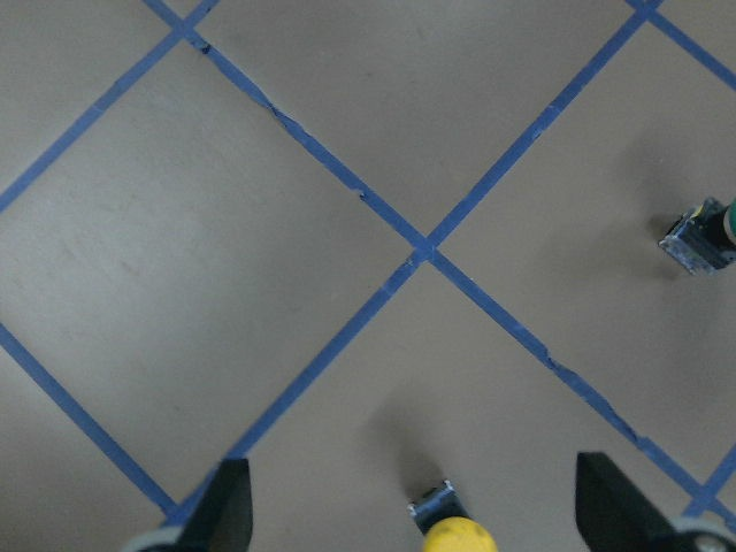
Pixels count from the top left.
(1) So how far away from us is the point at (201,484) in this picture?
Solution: 350 mm from the camera.
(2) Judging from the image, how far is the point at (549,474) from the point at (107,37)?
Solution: About 439 mm, straight-line.
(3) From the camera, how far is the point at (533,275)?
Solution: 364 mm from the camera.
